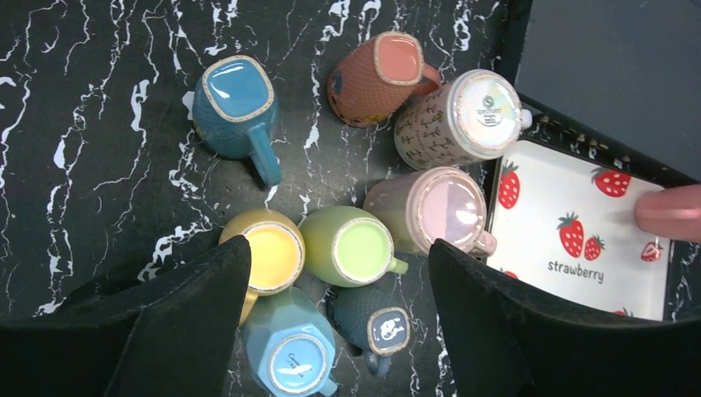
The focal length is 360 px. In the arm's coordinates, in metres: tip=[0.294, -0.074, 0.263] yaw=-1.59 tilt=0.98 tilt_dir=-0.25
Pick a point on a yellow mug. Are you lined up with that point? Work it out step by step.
Yellow mug: at (264, 253)
Spot straight below the gripper: (282, 235)
Gap right in the image: about -0.014 m
Gap up in the image: about -0.014 m
Image right, in the arm's axes = (cos(yaw), sin(yaw)) = (cos(-1.59), sin(-1.59)) = (-0.019, -1.000)
Image up, in the arm's axes = (-sin(yaw), cos(yaw)) = (1.000, -0.019)
Move = gap right * image right + gap up * image up = -0.014 * (-0.019, -1.000) + (-0.014) * (1.000, -0.019) = (-0.014, 0.014) m
Goal = tip + move = (0.294, -0.074) + (-0.014, 0.014) = (0.280, -0.060) m
Length of the move = sqrt((-0.014)^2 + 0.014^2) = 0.01980 m
Lined up (within 0.02 m)? 0.01980 < 0.02, so yes
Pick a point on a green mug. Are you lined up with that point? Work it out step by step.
Green mug: at (351, 248)
Spot straight below the gripper: (282, 235)
Gap right in the image: about 0.058 m
Gap up in the image: about -0.012 m
Image right, in the arm's axes = (cos(yaw), sin(yaw)) = (cos(-1.59), sin(-1.59)) = (-0.019, -1.000)
Image up, in the arm's axes = (-sin(yaw), cos(yaw)) = (1.000, -0.019)
Move = gap right * image right + gap up * image up = 0.058 * (-0.019, -1.000) + (-0.012) * (1.000, -0.019) = (-0.013, -0.058) m
Goal = tip + move = (0.294, -0.074) + (-0.013, -0.058) = (0.281, -0.132) m
Length of the move = sqrt((-0.013)^2 + (-0.058)^2) = 0.059 m
Lined up (within 0.02 m)? 0.059 >= 0.02, so no
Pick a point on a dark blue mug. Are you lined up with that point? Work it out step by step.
Dark blue mug: at (379, 327)
Spot straight below the gripper: (282, 235)
Gap right in the image: about 0.091 m
Gap up in the image: about -0.084 m
Image right, in the arm's axes = (cos(yaw), sin(yaw)) = (cos(-1.59), sin(-1.59)) = (-0.019, -1.000)
Image up, in the arm's axes = (-sin(yaw), cos(yaw)) = (1.000, -0.019)
Move = gap right * image right + gap up * image up = 0.091 * (-0.019, -1.000) + (-0.084) * (1.000, -0.019) = (-0.086, -0.089) m
Goal = tip + move = (0.294, -0.074) + (-0.086, -0.089) = (0.208, -0.163) m
Length of the move = sqrt((-0.086)^2 + (-0.089)^2) = 0.124 m
Lined up (within 0.02 m)? 0.124 >= 0.02, so no
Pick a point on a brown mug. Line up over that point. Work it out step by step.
Brown mug: at (377, 74)
Spot straight below the gripper: (282, 235)
Gap right in the image: about 0.082 m
Gap up in the image: about 0.142 m
Image right, in the arm's axes = (cos(yaw), sin(yaw)) = (cos(-1.59), sin(-1.59)) = (-0.019, -1.000)
Image up, in the arm's axes = (-sin(yaw), cos(yaw)) = (1.000, -0.019)
Move = gap right * image right + gap up * image up = 0.082 * (-0.019, -1.000) + 0.142 * (1.000, -0.019) = (0.140, -0.085) m
Goal = tip + move = (0.294, -0.074) + (0.140, -0.085) = (0.434, -0.159) m
Length of the move = sqrt(0.140^2 + (-0.085)^2) = 0.164 m
Lined up before the move (within 0.02 m)? 0.164 >= 0.02, so no
